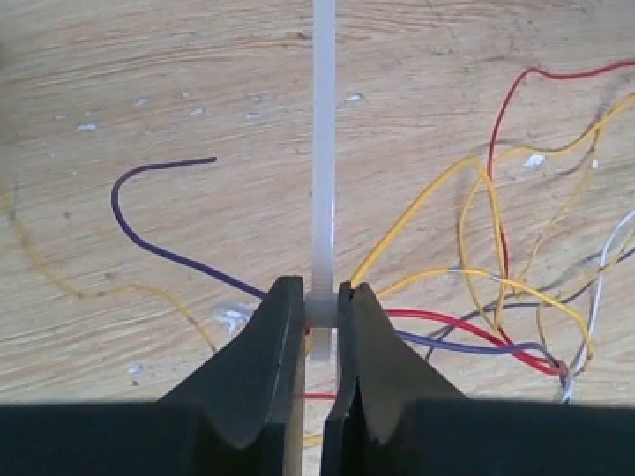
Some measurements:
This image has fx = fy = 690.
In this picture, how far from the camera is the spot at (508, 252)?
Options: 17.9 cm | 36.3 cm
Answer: 36.3 cm
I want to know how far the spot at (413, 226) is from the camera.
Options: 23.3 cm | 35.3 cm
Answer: 35.3 cm
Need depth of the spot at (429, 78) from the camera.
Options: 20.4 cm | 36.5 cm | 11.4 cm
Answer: 36.5 cm
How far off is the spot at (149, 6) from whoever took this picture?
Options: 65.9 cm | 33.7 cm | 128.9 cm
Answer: 33.7 cm
